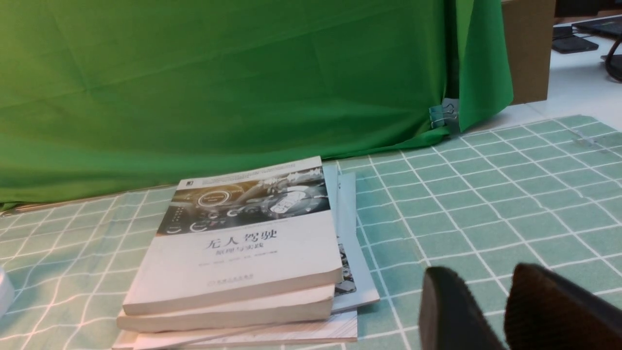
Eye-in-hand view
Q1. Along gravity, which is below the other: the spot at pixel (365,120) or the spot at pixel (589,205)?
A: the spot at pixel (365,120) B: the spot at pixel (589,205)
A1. B: the spot at pixel (589,205)

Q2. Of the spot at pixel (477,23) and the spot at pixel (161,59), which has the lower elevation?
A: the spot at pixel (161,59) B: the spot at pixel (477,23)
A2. B: the spot at pixel (477,23)

